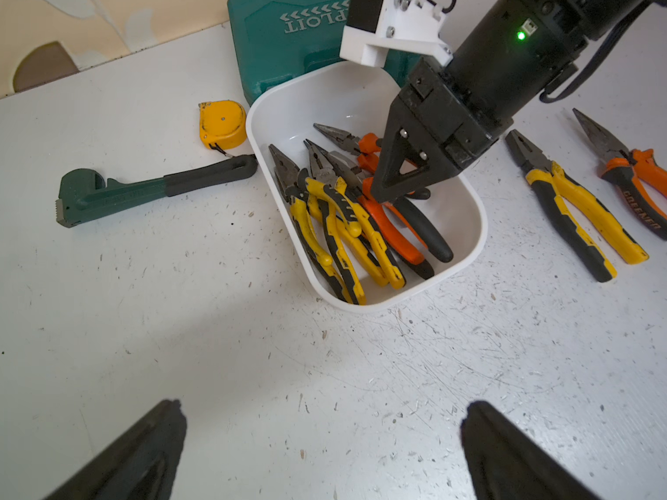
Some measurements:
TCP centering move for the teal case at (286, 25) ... 48 millimeters to the left, then 156 millimeters up
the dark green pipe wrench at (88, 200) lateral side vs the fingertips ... left
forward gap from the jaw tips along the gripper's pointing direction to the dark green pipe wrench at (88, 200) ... 254 millimeters
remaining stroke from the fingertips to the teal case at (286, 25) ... 382 millimeters
